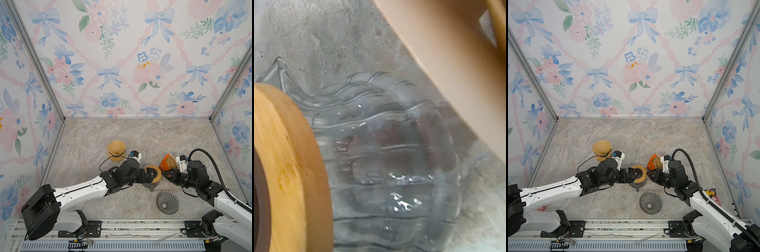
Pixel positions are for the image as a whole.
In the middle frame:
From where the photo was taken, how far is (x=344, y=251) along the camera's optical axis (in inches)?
6.09

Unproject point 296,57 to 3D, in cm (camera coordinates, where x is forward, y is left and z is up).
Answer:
(28.3, 7.5, 5.7)

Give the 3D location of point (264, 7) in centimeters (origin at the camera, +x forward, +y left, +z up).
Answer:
(30.7, 11.6, 11.0)

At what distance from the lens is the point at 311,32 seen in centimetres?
27.0

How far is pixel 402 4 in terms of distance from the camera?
8.2 centimetres

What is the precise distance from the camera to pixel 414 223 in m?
0.170

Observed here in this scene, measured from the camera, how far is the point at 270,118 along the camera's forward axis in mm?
118

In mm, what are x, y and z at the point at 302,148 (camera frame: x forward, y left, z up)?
(110, 26, -7)

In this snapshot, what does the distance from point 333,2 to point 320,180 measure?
7.06 inches

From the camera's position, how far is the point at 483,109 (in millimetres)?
82

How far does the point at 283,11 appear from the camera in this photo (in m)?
0.294

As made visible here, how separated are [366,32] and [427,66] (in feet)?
0.536

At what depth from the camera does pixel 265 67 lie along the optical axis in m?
0.314

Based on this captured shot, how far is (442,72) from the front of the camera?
0.079 meters
